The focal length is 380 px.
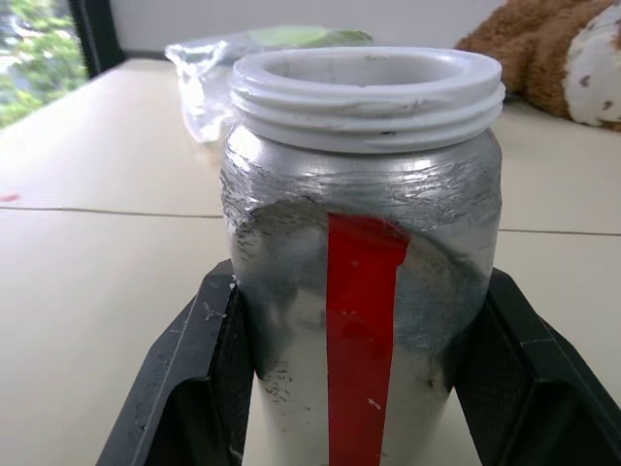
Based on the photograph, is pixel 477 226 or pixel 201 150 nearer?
pixel 477 226

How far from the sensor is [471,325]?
0.227 feet

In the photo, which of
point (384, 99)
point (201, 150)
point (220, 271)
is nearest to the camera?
point (384, 99)

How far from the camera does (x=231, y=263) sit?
0.080 metres

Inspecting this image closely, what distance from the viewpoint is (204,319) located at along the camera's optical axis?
6.6 cm

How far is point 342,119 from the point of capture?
2.10 inches

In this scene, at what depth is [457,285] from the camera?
0.204 feet

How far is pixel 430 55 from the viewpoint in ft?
0.246

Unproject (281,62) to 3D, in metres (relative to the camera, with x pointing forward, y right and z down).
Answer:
(0.075, -0.006, -0.033)

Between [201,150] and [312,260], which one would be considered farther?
[201,150]

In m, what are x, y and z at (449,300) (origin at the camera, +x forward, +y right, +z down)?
(0.062, 0.023, 0.011)

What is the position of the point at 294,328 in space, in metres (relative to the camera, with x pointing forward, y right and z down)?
(0.066, -0.003, 0.017)

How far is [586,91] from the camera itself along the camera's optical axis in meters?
0.345

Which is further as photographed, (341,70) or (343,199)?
(341,70)

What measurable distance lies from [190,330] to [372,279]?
0.032m

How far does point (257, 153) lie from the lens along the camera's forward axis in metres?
0.062

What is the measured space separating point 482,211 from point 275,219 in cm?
3.3

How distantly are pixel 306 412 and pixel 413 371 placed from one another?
0.024m

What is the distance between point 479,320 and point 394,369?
19mm

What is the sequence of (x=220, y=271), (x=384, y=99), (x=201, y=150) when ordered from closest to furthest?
(x=384, y=99) < (x=220, y=271) < (x=201, y=150)

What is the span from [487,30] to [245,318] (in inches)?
18.82

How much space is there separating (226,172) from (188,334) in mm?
29

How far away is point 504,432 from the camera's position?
0.063m
